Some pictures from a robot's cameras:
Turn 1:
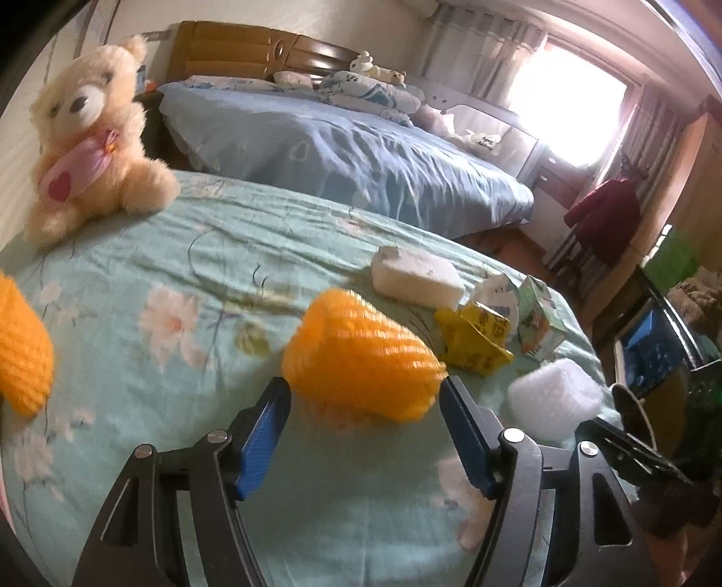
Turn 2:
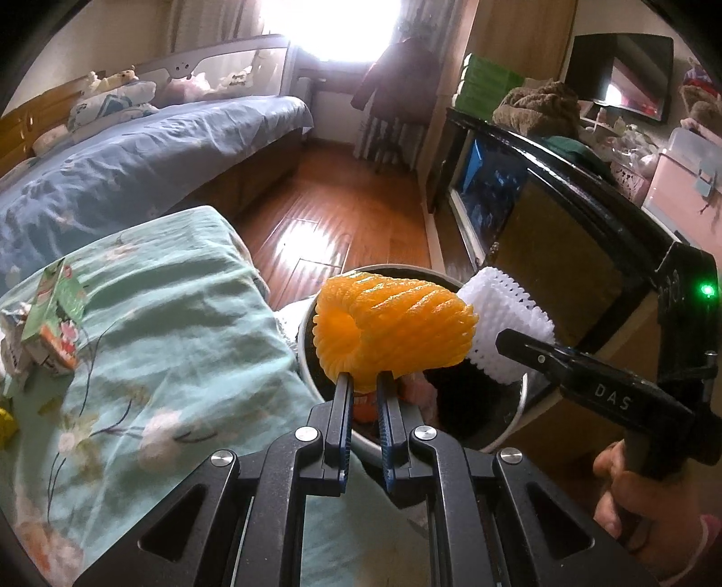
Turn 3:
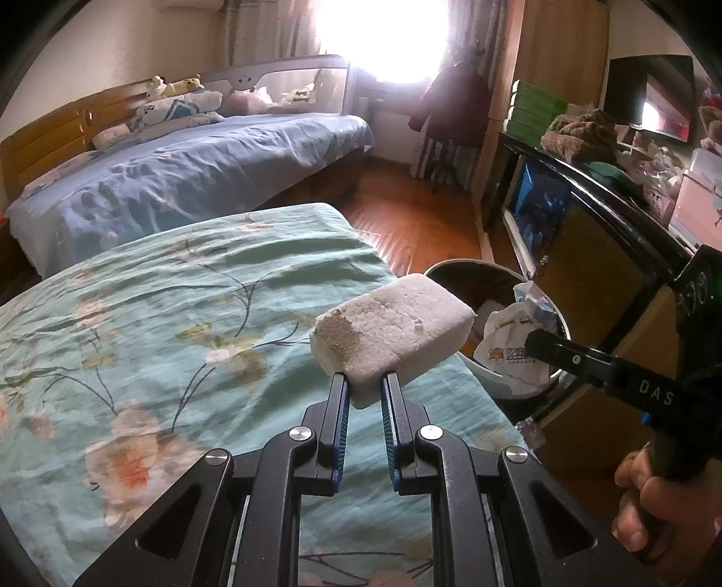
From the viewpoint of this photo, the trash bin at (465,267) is 35.8 cm away.
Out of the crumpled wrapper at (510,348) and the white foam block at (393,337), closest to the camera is the white foam block.
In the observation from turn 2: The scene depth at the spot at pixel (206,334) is 16.5 cm.
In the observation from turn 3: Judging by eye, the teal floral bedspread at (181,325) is 20.0 cm from the camera.
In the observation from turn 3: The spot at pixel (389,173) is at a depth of 219.1 cm.
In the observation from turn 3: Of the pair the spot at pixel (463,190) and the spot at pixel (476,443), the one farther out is the spot at pixel (463,190).
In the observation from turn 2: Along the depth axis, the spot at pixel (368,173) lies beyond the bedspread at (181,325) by 166.3 cm.
